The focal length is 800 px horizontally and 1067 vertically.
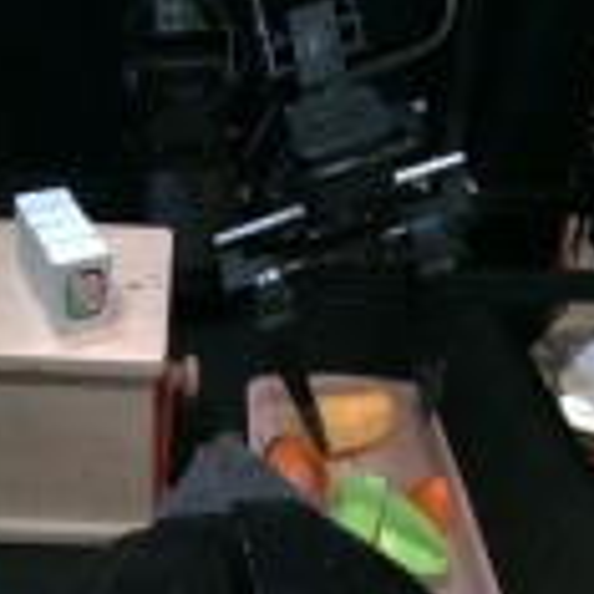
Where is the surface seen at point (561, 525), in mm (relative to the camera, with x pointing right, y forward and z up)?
(179, 558, -118)

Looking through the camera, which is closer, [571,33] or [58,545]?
[58,545]

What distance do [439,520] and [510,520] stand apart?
73 millimetres

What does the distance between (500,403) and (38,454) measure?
365 mm

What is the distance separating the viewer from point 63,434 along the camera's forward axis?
484 mm

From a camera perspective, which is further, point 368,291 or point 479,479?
point 368,291

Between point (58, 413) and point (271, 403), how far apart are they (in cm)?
18.9

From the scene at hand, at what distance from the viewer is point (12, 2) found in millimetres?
852

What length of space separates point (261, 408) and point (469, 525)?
16.6cm

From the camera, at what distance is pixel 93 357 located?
1.512 ft

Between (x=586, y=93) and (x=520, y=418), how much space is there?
0.442 meters

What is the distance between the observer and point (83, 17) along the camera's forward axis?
86.7cm

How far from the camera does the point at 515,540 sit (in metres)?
0.542

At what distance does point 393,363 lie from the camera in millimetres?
696

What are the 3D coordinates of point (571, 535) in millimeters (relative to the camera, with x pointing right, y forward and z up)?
(183, 550, -121)

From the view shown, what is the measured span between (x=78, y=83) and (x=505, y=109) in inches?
19.45

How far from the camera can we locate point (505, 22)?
94.3 centimetres

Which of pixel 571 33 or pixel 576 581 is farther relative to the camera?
pixel 571 33

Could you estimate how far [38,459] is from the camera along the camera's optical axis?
0.490 metres

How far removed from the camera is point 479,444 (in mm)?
614

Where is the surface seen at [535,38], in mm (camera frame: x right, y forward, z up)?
(266, 944, 217)
